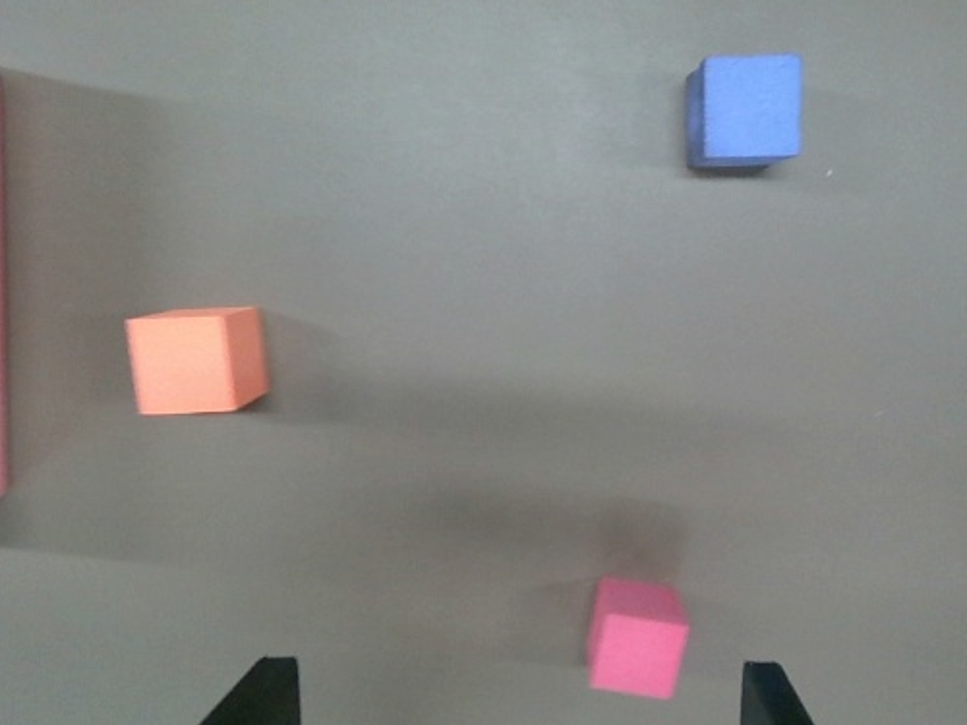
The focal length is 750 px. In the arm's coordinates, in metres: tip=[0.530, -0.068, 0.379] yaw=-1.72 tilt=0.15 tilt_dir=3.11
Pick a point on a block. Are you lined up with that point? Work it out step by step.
Block: pixel (198, 358)
Going straight down, the gripper lands at: (546, 356)
Gap right in the picture ≈ -0.217 m
Gap up in the picture ≈ 0.017 m
Picture right, in the arm's axes = (cos(yaw), sin(yaw)) = (cos(-1.72), sin(-1.72)) = (-0.149, -0.989)
Picture up, in the arm's axes = (-sin(yaw), cos(yaw)) = (0.989, -0.149)
Move = gap right · picture right + gap up · picture up = -0.217 · (-0.149, -0.989) + 0.017 · (0.989, -0.149) = (0.049, 0.212) m
Goal = tip + move = (0.530, -0.068) + (0.049, 0.212) = (0.579, 0.144) m
Distance to move = √(0.049² + 0.212²) = 0.218 m
Lined up (within 0.02 m)? 0.218 ≥ 0.02, so no
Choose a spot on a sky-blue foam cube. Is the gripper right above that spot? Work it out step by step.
Sky-blue foam cube: pixel (743, 97)
Going straight down, the gripper lands at: (546, 356)
Gap right in the picture ≈ 0.126 m
Gap up in the picture ≈ 0.166 m
Picture right, in the arm's axes = (cos(yaw), sin(yaw)) = (cos(-1.72), sin(-1.72)) = (-0.149, -0.989)
Picture up, in the arm's axes = (-sin(yaw), cos(yaw)) = (0.989, -0.149)
Move = gap right · picture right + gap up · picture up = 0.126 · (-0.149, -0.989) + 0.166 · (0.989, -0.149) = (0.145, -0.149) m
Goal = tip + move = (0.530, -0.068) + (0.145, -0.149) = (0.675, -0.217) m
Distance to move = √(0.145² + (-0.149)²) = 0.208 m
Lined up (within 0.02 m)? 0.208 ≥ 0.02, so no
